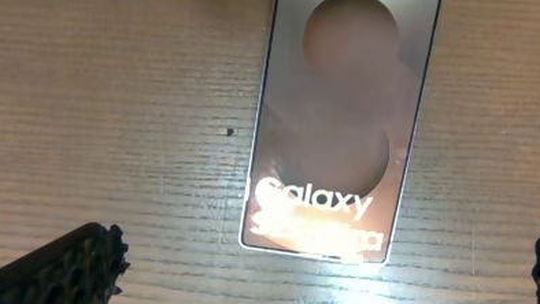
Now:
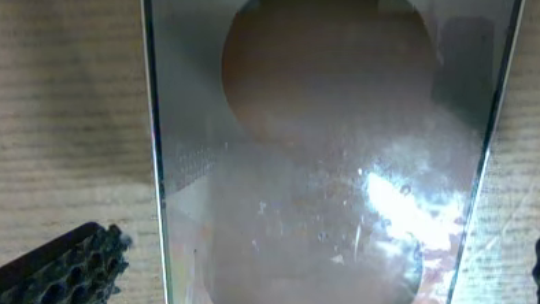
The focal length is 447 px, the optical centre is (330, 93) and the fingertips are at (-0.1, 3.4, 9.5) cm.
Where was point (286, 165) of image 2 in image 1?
[324, 89]
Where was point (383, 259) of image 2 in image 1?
[369, 146]
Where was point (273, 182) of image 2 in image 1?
[316, 98]
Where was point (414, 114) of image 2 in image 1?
[390, 65]
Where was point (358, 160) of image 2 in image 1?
[359, 90]
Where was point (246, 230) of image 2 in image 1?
[301, 122]
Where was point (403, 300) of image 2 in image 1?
[378, 175]
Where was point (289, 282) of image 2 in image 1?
[319, 156]
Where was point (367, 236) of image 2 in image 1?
[361, 133]
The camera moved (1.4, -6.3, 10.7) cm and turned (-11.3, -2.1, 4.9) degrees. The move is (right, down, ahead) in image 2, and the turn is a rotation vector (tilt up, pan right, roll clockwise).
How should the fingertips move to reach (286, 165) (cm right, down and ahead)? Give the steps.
Match in image 1: (324, 89)
Lens distortion: small
Without the rotation = (324, 89) rotated by (11.3, 2.1, -4.9) degrees = (336, -1)
Shift in y = -1 − 165 = -166 px
Pixels from centre = -1 − 93 = -94 px
Depth = (focal length × move down − pixels from centre × move ahead) ÷ shift = (447 × (-6.3) − (-94) × 10.7) ÷ (-166) = (-2816.1 − (-1005.8)) ÷ (-166) = -1810.3 ÷ (-166) = 10.9 cm
Right of the camera = (x − centre x) × depth ÷ focal length = (286 − 330) × 10.9 ÷ 447 = -1.1 cm
Down from the camera = (y − centre y) × depth ÷ focal length = (165 − 93) × 10.9 ÷ 447 = 1.8 cm
From the fingertips = (right, down, depth) − fingertips = (-1.1, 1.8, 10.9) − (-0.1, 3.4, 9.5) = (-1.0, -1.6, 1.4) cm
Between the fingers? no
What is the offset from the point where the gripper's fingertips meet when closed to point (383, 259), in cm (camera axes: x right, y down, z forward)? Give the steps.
Match in image 1: (369, 146)
Lens distortion: small
Without the rotation = (369, 146) rotated by (11.3, 2.1, -4.9) degrees = (386, 53)
Shift in y = 53 − 259 = -206 px
Pixels from centre = 53 − 93 = -40 px
Depth = (focal length × move down − pixels from centre × move ahead) ÷ shift = (447 × (-6.3) − (-40) × 10.7) ÷ (-206) = (-2816.1 − (-428)) ÷ (-206) = -2388.1 ÷ (-206) = 11.6 cm
Right of the camera = (x − centre x) × depth ÷ focal length = (383 − 330) × 11.6 ÷ 447 = 1.4 cm
Down from the camera = (y − centre y) × depth ÷ focal length = (259 − 93) × 11.6 ÷ 447 = 4.3 cm
From the fingertips = (right, down, depth) − fingertips = (1.4, 4.3, 11.6) − (-0.1, 3.4, 9.5) = (1.5, 0.9, 2.1) cm
Between the fingers? maybe
